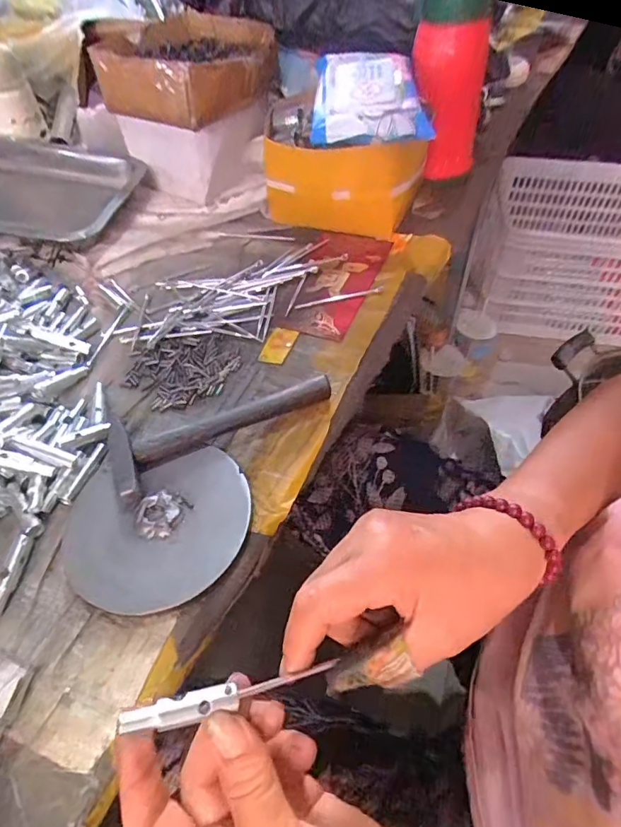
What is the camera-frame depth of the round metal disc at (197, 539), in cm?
32.8
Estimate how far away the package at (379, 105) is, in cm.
47.7
